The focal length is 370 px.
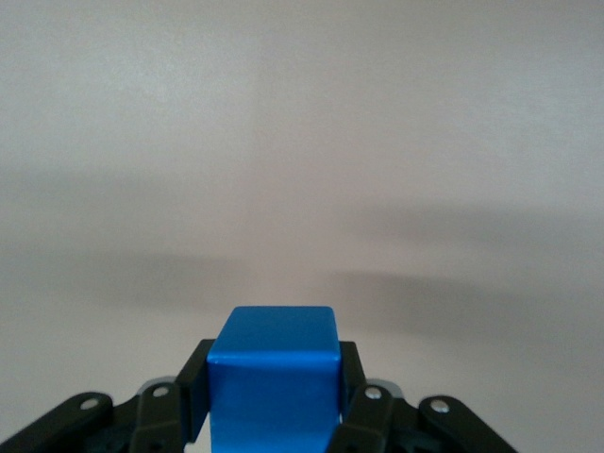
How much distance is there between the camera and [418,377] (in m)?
0.354

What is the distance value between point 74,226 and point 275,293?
0.199 meters

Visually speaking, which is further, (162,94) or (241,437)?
(162,94)

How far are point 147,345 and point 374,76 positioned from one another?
330 mm

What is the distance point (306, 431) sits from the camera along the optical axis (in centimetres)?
12.7

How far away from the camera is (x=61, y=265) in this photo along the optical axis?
351mm

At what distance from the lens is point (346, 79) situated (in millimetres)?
296

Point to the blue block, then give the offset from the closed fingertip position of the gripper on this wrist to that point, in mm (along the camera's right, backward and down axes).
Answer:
[275,377], offset (1, 38, -8)

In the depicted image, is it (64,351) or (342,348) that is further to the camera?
(64,351)

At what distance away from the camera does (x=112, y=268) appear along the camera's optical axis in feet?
1.142

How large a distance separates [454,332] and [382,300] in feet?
0.246

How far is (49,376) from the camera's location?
381 mm

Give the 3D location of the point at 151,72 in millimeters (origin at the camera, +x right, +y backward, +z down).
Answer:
(-128, -304, -131)

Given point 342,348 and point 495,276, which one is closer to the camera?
point 342,348

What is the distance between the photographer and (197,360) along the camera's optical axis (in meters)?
0.137

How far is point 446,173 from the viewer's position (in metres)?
0.308

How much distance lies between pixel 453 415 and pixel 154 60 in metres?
0.324

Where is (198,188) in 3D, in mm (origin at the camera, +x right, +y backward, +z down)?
(-94, -324, -35)
